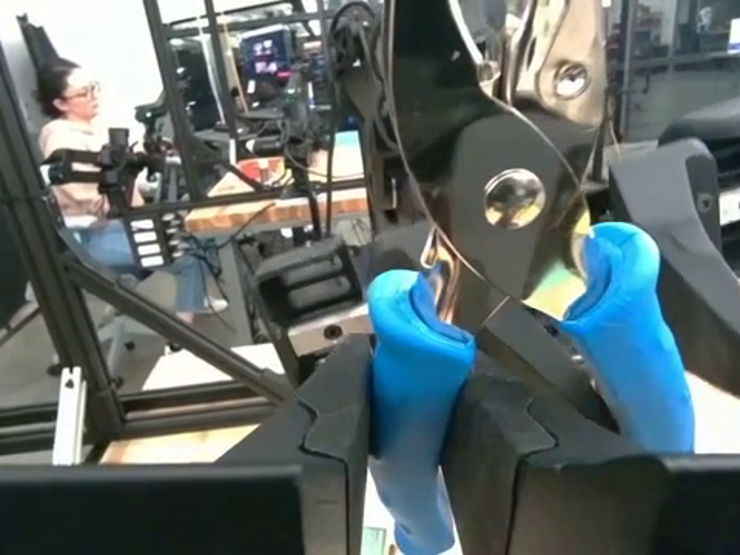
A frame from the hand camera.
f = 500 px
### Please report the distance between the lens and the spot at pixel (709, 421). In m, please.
about 0.52 m

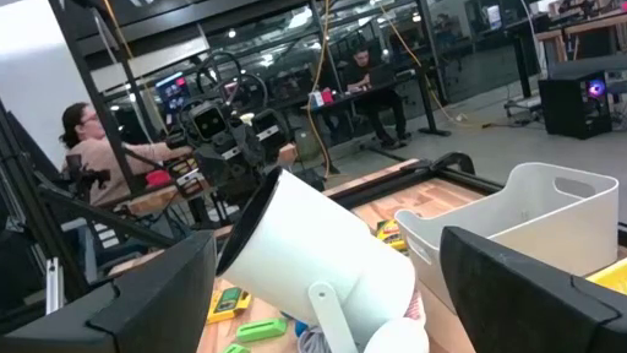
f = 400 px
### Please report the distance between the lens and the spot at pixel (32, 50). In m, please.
about 3.24 m

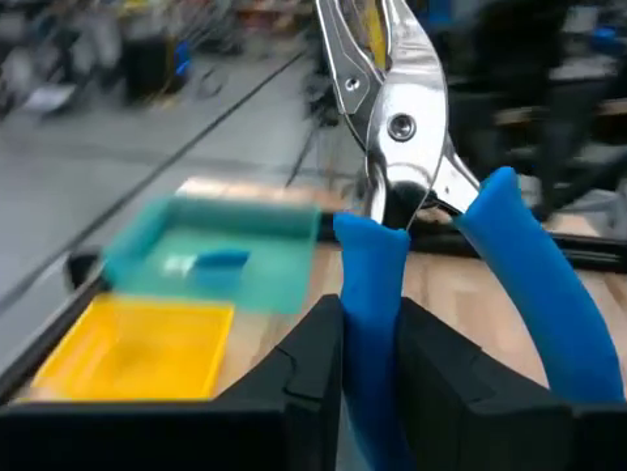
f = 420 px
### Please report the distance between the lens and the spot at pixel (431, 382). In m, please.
about 0.07 m

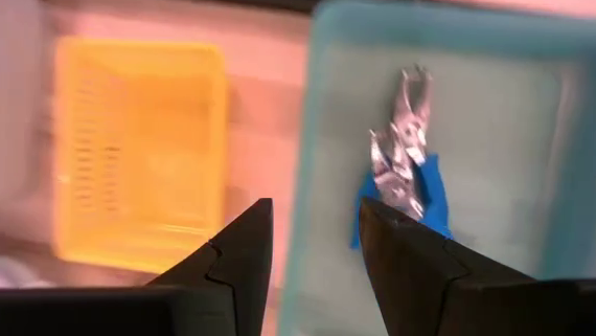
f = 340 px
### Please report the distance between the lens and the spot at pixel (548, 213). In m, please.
about 0.25 m

